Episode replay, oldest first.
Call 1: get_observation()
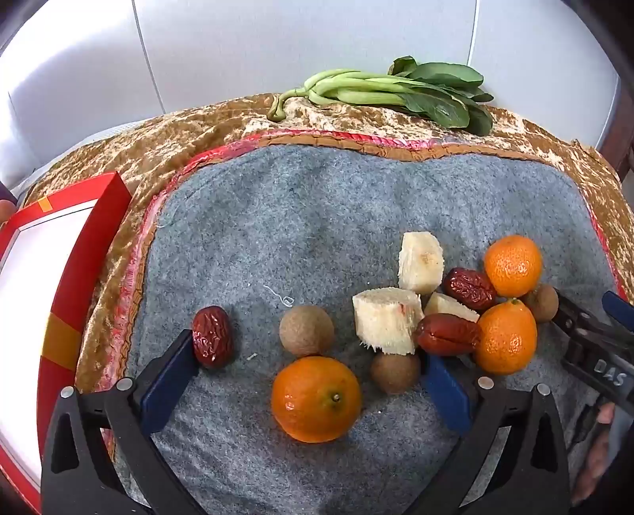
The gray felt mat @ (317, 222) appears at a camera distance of 125 mm.
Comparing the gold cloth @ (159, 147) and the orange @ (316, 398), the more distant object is the gold cloth.
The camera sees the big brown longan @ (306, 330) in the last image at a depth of 88 mm.
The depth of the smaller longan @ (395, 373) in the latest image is 80 mm.
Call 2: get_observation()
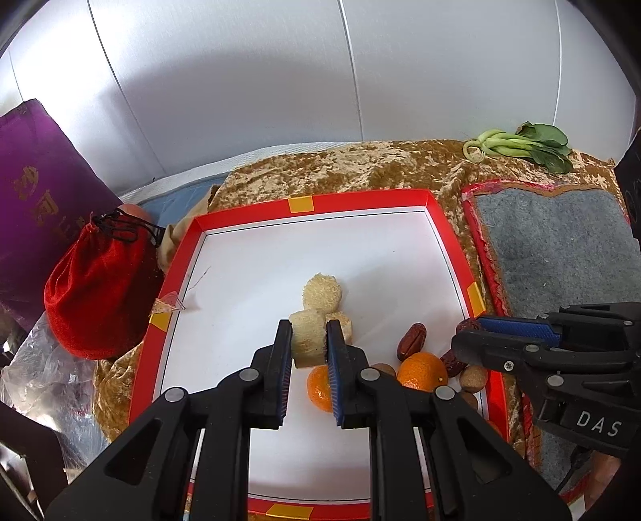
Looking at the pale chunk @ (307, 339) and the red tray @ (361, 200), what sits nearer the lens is the pale chunk.
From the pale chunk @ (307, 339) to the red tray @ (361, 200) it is 175 mm.
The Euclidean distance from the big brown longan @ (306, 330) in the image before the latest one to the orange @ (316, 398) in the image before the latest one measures 26 mm.
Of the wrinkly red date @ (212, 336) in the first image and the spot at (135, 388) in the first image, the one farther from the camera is the wrinkly red date @ (212, 336) in the first image.
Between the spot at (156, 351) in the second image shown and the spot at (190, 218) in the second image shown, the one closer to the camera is the spot at (156, 351) in the second image shown.
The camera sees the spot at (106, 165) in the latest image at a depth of 396 mm.
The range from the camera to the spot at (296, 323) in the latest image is 112 mm.
